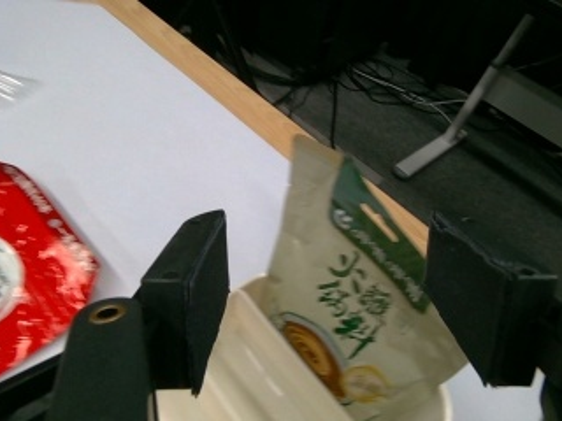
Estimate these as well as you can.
Tell me which of the spot at (392, 188) and the spot at (315, 246) sits nearer to the lens. The spot at (315, 246)
Tell me which of the green pouch at (353, 299) and the spot at (448, 378) sits nearer to the lens. The spot at (448, 378)
Tell me which of the spot at (417, 172) and the spot at (69, 76) sits nearer to the lens. The spot at (69, 76)
Tell me which of the spot at (466, 209) and the spot at (180, 395) sits nearer to the lens. The spot at (180, 395)
Distance between the green pouch at (353, 299) and the spot at (69, 76) please Approx. 42 centimeters
